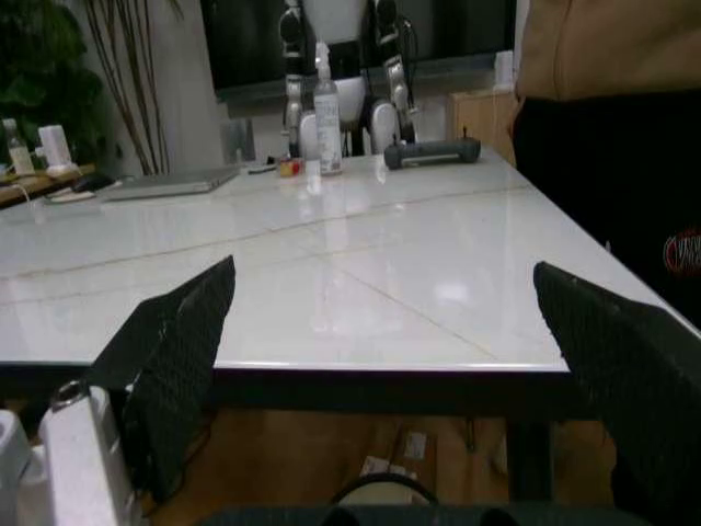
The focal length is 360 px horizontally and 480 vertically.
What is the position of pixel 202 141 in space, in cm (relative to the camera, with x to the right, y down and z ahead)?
(-115.6, -74.0, 281.6)

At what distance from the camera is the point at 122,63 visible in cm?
253.9

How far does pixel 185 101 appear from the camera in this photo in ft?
9.014

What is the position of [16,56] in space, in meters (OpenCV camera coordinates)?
(-2.118, -1.008, 2.265)

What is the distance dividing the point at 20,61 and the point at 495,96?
2.987 metres

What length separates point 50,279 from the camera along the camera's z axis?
20.00 inches

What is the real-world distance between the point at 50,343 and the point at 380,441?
86.7cm

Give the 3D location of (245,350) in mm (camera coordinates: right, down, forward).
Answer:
(-91, 56, 319)

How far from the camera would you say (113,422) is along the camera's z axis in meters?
0.069

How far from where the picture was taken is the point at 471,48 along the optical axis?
2.221 meters

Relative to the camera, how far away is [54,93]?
7.852 ft

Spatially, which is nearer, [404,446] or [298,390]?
[298,390]

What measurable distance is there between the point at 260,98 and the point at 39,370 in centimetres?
236.0

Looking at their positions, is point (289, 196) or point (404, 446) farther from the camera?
point (404, 446)

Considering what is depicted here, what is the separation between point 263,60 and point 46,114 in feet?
4.837

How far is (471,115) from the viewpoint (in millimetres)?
2138

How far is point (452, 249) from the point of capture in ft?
1.450

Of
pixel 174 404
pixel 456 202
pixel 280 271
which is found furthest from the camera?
pixel 456 202

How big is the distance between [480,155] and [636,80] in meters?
0.323

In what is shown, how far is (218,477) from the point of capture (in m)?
1.262

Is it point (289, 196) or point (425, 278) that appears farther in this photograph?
point (289, 196)

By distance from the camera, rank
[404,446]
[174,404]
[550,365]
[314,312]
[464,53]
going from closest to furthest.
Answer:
1. [174,404]
2. [550,365]
3. [314,312]
4. [404,446]
5. [464,53]

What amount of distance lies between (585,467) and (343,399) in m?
1.220
